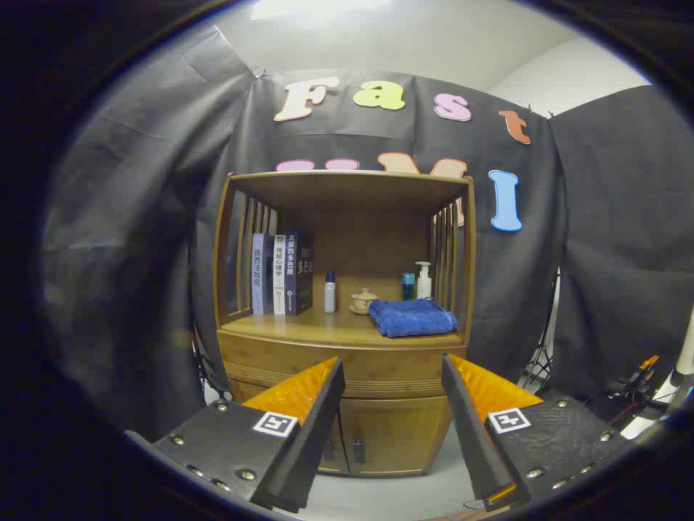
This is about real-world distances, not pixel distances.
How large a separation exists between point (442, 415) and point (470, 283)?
0.38m

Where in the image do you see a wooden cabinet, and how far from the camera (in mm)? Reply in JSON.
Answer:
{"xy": [345, 339], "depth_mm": 466}

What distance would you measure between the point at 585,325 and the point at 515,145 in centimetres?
107.9

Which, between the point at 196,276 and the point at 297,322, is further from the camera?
the point at 196,276

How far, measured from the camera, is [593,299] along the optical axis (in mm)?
594

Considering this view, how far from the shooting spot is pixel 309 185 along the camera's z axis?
553 mm

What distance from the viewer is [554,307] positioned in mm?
843

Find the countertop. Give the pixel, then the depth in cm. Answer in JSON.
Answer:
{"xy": [309, 330], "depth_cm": 52.2}

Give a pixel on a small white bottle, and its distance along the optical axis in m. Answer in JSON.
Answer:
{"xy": [330, 291], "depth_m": 0.708}

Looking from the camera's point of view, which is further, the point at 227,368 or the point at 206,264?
the point at 206,264

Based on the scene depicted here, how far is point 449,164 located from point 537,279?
0.69m

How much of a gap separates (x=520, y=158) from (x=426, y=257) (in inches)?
30.17

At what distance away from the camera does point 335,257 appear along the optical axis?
81.4 centimetres

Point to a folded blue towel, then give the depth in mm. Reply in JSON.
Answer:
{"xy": [412, 317], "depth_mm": 475}

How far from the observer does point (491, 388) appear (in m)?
0.08

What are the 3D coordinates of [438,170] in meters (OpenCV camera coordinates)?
(0.335, -0.407, 0.806)

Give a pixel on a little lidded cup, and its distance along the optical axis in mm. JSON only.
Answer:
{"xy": [363, 301], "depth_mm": 675}

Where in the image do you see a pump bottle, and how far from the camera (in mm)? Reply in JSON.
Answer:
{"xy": [423, 281], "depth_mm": 687}

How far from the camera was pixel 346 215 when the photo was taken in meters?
0.81

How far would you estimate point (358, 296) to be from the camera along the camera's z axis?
68.5 centimetres

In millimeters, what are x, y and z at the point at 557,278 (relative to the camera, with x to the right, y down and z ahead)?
(997, 89, 807)

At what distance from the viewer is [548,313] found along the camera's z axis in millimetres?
823

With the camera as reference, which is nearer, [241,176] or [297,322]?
[241,176]
